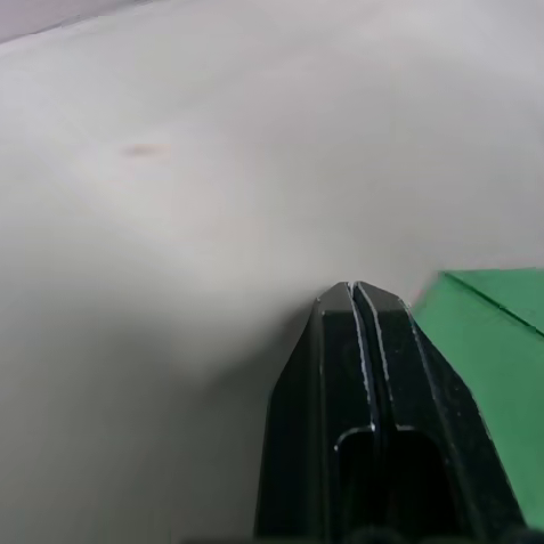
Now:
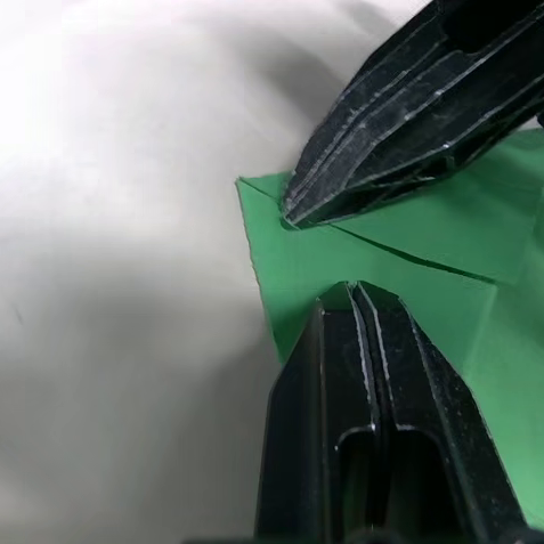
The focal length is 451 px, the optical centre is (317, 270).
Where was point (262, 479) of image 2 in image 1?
on the gripper
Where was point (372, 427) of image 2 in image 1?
on the gripper
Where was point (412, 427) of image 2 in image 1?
on the gripper
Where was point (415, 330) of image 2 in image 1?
on the gripper
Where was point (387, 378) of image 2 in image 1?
on the gripper
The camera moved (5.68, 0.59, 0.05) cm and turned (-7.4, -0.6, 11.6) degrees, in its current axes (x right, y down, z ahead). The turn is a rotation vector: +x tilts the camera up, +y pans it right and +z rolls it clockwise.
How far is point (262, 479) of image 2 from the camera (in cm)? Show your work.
Match in image 1: it moves with the camera, so can't triangulate
Depth ≈ 5.6 cm
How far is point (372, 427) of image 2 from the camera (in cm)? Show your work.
Match in image 1: it moves with the camera, so can't triangulate
Depth ≈ 5.9 cm
